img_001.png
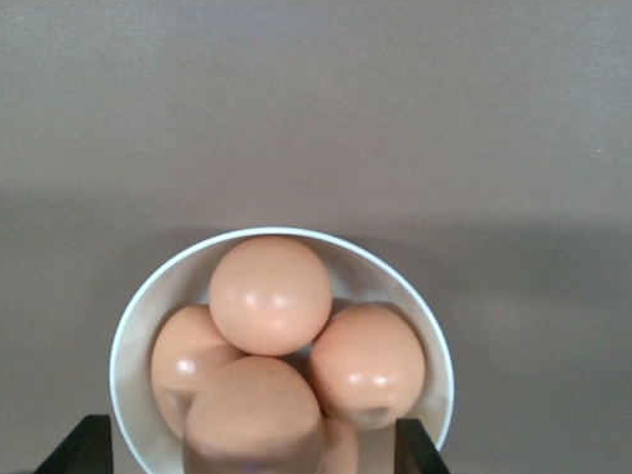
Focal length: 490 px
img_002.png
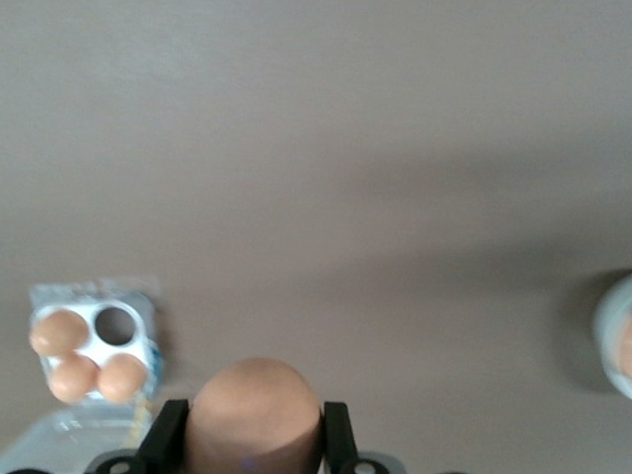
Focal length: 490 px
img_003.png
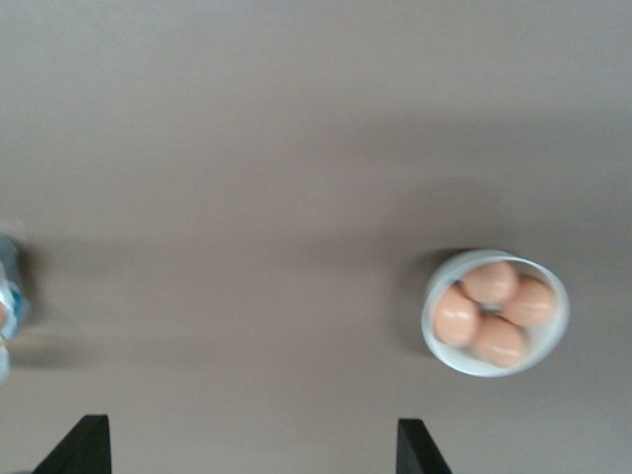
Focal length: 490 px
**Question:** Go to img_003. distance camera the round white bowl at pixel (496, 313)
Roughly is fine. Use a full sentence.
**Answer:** In camera coordinates, the round white bowl at pixel (496, 313) has a depth of 18 inches.

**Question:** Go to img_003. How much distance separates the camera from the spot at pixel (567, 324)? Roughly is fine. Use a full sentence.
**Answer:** The camera's distance to the spot at pixel (567, 324) comes out to 19 inches.

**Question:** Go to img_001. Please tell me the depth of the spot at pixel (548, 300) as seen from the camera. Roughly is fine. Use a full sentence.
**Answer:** Relative to the camera, the spot at pixel (548, 300) sits at a depth of 8 inches.

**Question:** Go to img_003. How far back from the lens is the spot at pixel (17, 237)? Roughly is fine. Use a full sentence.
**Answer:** From where the picture was taken, the spot at pixel (17, 237) is about 17 inches away.

